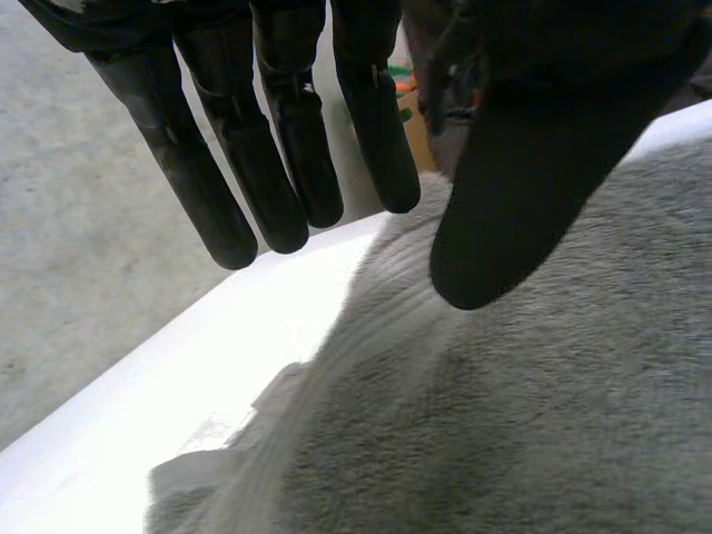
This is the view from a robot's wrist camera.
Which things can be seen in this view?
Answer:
A black robotic hand, a grey towel, a white surface, a grey floor and part of a brown box with some orange and green things near it.
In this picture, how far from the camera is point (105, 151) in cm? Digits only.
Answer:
68.8
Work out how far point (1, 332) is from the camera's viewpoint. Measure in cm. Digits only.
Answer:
53.4
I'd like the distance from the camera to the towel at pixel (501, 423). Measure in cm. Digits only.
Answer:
18.5
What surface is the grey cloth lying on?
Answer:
It is lying on a smooth white surface that looks like a tabletop.
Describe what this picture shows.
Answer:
A black robotic hand with its fingers pointing down hovers over a rumpled grey towel on a white surface, with a mottled grey floor beyond.
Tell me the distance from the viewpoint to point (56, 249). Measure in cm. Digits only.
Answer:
60.2
